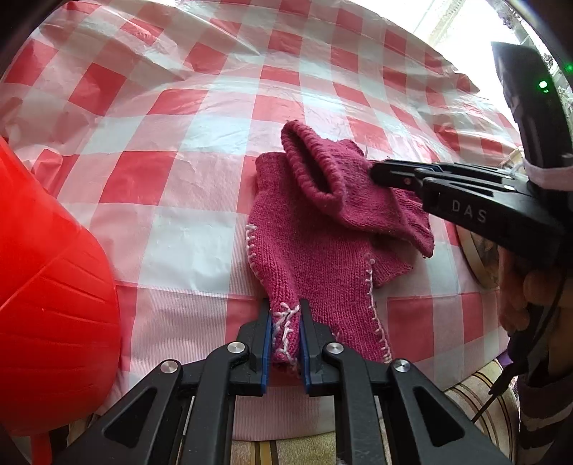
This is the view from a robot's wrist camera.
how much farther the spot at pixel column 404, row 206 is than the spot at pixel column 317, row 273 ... 3cm
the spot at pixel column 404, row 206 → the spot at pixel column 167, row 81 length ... 30cm
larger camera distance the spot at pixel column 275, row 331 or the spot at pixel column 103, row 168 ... The spot at pixel column 103, row 168
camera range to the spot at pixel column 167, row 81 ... 19cm
